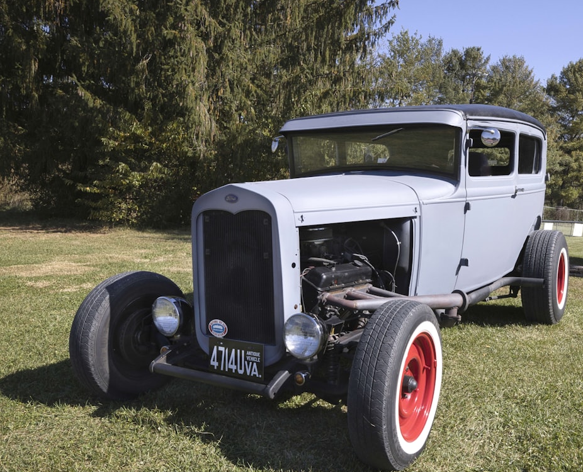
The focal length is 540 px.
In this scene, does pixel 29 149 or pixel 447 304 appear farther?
pixel 29 149

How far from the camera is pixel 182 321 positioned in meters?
3.55

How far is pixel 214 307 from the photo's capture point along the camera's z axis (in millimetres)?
3382

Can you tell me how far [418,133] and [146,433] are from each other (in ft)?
9.71

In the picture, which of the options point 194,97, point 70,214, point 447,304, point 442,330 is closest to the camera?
point 447,304

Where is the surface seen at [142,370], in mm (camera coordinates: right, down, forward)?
(-1035, 935, 3782)

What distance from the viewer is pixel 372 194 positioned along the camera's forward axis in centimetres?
367

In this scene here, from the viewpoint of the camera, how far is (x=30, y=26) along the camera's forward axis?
15310mm

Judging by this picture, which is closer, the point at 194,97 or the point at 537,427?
the point at 537,427

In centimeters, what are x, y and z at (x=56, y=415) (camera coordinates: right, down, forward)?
(-149, 114, 347)

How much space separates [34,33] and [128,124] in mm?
3676

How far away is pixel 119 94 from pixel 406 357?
15135 millimetres

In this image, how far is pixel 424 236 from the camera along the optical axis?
3.97m

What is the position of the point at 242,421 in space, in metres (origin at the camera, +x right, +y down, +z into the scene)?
(-0.31, 1.15, 3.38)

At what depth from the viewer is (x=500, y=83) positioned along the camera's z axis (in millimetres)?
38570

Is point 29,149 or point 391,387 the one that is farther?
point 29,149

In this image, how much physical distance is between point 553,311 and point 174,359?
404cm

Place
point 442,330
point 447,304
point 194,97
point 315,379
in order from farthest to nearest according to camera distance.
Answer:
point 194,97, point 442,330, point 447,304, point 315,379

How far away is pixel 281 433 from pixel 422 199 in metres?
1.90

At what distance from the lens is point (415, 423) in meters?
3.10

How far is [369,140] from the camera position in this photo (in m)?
4.55

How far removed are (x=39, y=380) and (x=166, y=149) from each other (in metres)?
12.7

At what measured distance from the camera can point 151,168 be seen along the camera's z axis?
15517 mm
